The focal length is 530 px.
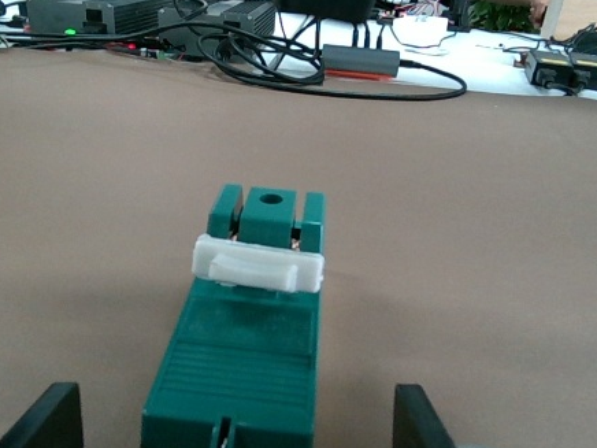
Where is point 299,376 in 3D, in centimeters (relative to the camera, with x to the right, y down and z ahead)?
(0.0, 4.1, 14.5)

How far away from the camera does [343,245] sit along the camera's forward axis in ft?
0.88

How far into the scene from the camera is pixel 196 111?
17.75 inches

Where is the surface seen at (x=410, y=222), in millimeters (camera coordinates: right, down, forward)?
(62, -1, 299)

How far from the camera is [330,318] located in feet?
0.71

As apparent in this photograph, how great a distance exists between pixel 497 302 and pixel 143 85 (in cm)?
40.6

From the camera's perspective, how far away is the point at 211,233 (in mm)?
186

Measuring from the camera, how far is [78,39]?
613 mm

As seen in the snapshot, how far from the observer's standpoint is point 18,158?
335 mm

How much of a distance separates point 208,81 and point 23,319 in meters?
0.39

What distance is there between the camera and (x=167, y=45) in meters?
0.63

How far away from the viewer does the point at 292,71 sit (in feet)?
2.00

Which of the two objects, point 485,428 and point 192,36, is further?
point 192,36

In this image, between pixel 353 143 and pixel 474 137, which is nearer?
pixel 353 143

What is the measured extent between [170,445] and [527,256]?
21.0 centimetres

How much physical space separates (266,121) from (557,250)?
0.817 ft

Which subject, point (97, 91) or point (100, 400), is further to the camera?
point (97, 91)

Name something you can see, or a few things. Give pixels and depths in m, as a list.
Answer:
- switch [240, 358]: 0.149 m
